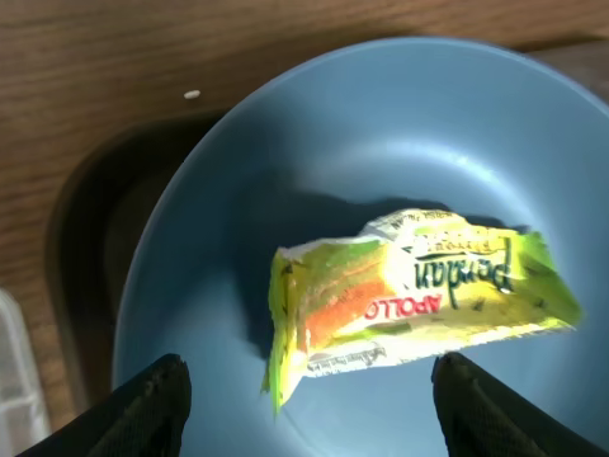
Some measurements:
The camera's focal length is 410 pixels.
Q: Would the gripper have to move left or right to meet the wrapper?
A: right
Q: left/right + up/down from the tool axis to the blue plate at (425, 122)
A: right: 4.6 centimeters; up: 3.9 centimeters
